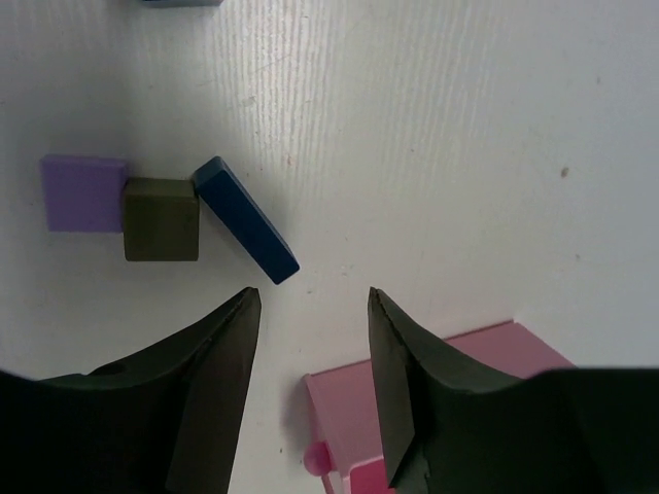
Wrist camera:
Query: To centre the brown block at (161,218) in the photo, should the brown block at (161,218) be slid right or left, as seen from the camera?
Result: right
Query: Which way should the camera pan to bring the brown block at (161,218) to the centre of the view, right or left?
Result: left
